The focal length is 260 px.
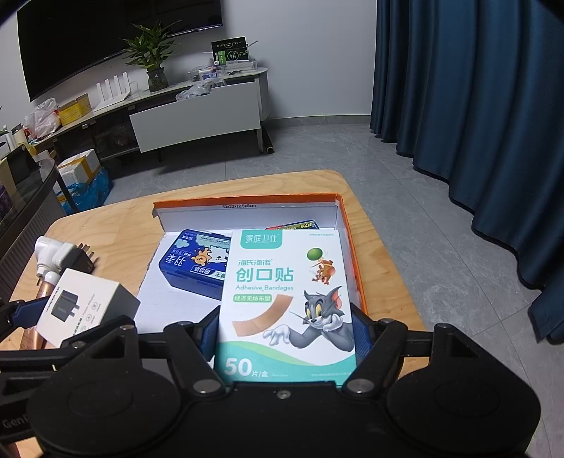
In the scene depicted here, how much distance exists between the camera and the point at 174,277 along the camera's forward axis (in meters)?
0.241

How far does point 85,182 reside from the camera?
3.264 feet

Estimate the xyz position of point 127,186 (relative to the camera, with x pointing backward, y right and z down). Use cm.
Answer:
(-122.8, -85.3, -33.3)

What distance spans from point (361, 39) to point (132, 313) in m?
1.745

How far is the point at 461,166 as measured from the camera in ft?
2.879

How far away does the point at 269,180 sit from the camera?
0.405 meters

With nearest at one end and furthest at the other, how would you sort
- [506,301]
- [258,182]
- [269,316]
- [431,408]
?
[431,408] < [269,316] < [258,182] < [506,301]

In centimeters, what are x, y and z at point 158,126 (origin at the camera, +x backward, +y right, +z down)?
(-101.9, -57.9, -55.9)

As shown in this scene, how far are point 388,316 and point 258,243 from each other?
15.0cm

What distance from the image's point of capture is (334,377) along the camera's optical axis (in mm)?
100

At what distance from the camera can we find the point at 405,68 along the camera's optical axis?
1.063 meters

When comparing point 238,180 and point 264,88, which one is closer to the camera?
point 238,180

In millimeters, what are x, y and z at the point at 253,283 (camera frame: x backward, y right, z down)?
(-128, -15, 18)

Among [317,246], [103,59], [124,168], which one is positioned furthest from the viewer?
[124,168]

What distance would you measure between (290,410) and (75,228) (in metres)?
0.494

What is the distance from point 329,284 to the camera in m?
0.127

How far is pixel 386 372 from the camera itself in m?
0.061

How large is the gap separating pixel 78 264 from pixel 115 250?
0.062 meters

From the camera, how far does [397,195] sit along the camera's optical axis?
1019 millimetres

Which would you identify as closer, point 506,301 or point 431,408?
point 431,408

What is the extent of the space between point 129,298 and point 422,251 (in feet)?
2.810

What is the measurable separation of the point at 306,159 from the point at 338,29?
87.9cm

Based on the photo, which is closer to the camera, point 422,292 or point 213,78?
point 422,292
